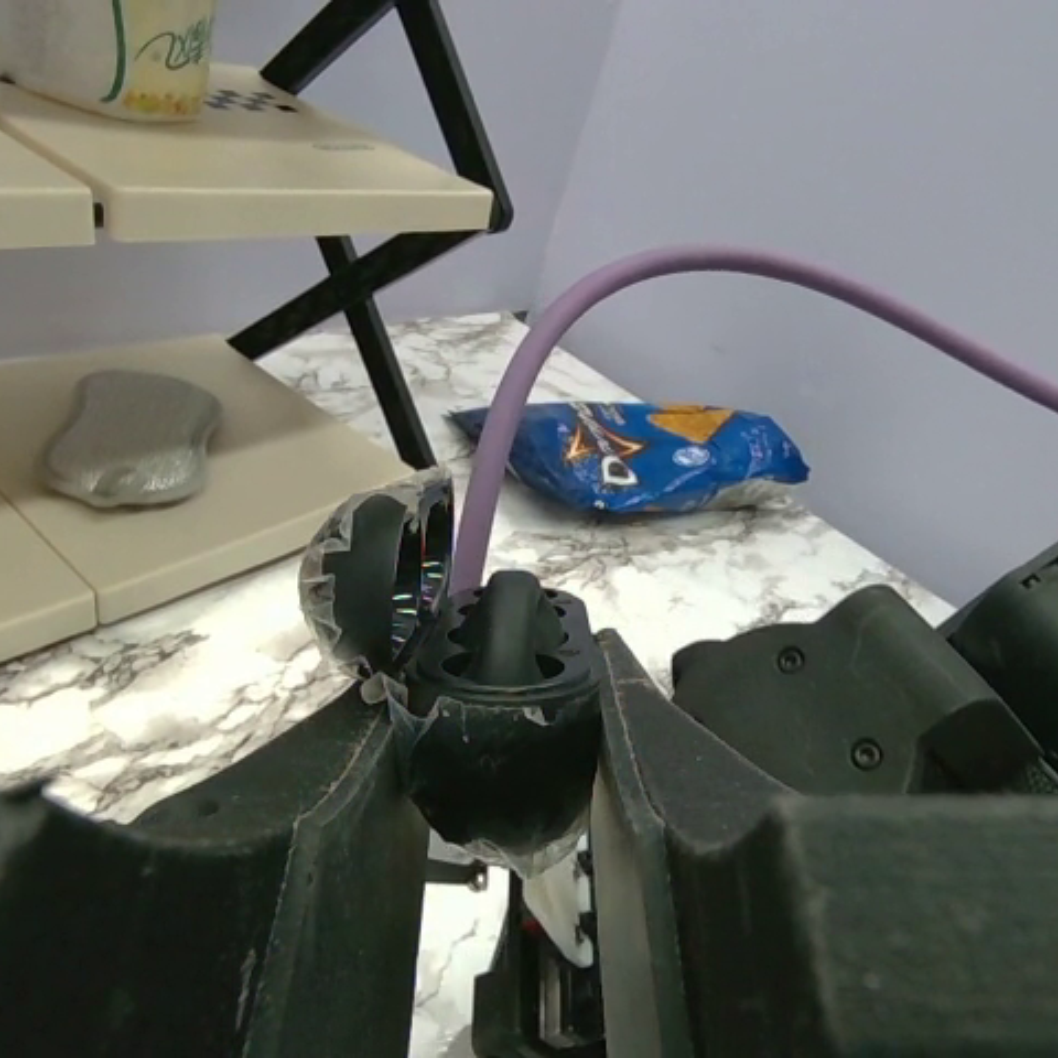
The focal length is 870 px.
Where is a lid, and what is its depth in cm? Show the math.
Location: (375, 571)
Edge pixels: (376, 492), (376, 671)
Span in the image = 671 - 492 = 179 px
Actual span ≈ 2.1 cm
Distance from the camera = focal length * actual span / span in the image = 870 * 2.1 / 179 = 10.2 cm
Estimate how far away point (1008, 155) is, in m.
0.682
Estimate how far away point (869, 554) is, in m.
0.792
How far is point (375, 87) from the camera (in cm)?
74.8
